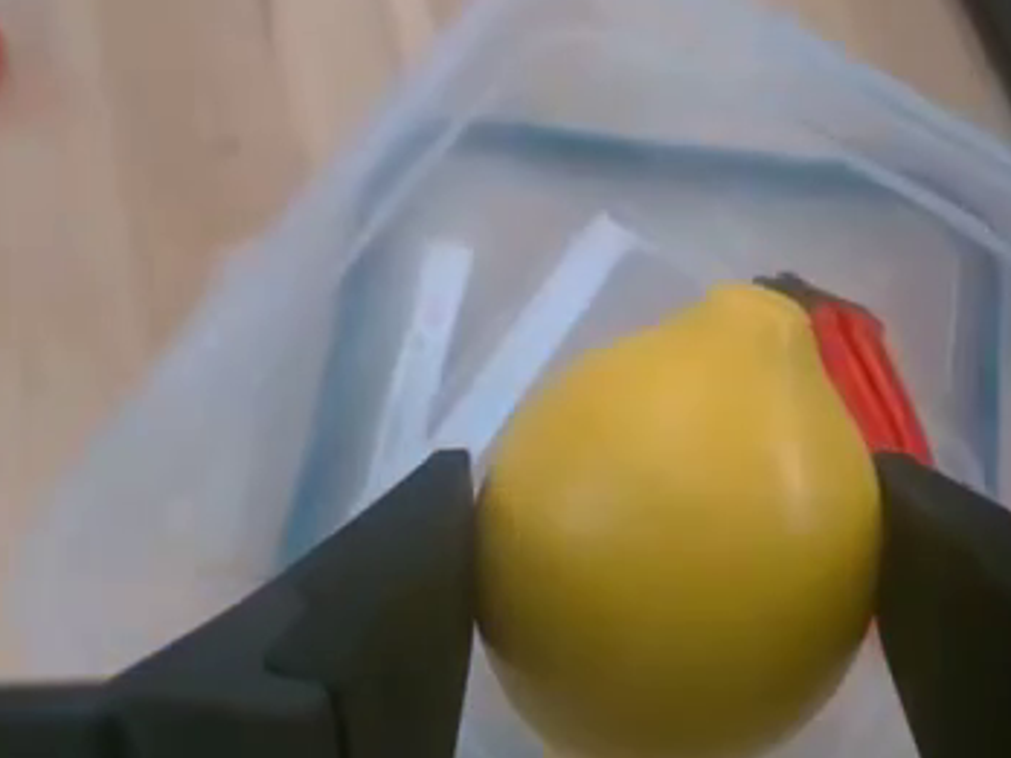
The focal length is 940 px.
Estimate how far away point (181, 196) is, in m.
0.255
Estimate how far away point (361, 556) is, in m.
0.075
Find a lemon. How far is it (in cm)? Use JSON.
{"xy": [675, 535], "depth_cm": 8.4}
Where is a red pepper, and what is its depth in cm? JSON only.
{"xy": [858, 376], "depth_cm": 20.2}
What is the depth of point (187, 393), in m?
0.240
